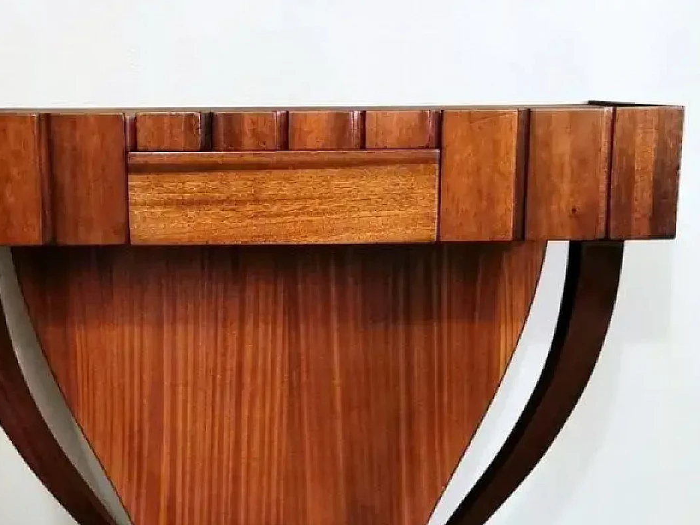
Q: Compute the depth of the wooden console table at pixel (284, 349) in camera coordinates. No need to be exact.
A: 6 feet
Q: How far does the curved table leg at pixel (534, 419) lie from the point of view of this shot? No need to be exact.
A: 6 feet
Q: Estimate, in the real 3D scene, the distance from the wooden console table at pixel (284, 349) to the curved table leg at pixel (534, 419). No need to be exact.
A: 1 foot
